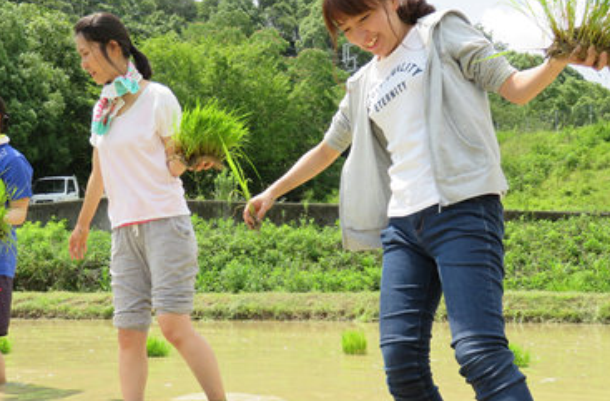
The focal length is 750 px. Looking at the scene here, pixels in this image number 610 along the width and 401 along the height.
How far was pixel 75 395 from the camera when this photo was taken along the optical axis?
382cm

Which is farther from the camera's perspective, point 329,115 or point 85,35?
point 329,115

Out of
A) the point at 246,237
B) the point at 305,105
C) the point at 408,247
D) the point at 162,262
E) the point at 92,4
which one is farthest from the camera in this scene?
the point at 92,4

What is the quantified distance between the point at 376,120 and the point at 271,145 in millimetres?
31950

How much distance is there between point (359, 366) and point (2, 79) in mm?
30074

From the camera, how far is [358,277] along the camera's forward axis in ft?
34.0

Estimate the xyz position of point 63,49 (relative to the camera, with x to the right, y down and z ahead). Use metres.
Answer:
(-12.56, -7.89, 38.48)

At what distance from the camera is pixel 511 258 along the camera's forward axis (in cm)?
1123

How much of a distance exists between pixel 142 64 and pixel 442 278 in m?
2.01

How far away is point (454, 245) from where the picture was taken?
2332mm

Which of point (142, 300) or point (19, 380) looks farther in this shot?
point (19, 380)

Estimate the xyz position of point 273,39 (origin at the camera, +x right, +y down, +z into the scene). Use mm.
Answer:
(-1697, -8525, 39904)

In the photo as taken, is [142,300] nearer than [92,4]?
Yes

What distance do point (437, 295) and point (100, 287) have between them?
9129 millimetres

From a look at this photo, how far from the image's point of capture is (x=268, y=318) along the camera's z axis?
332 inches

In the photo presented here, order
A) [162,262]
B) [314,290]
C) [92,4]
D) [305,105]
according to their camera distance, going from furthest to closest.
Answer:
[92,4] > [305,105] > [314,290] > [162,262]

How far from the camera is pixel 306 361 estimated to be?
530 centimetres

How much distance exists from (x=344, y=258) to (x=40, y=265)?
461 centimetres

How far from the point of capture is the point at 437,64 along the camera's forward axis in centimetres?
247

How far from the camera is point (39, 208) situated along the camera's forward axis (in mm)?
16492

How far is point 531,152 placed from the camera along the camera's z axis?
26.2 meters

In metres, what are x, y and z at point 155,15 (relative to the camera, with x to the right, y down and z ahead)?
(-10.69, -13.18, 53.22)

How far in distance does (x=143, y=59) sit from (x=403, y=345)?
2.03m
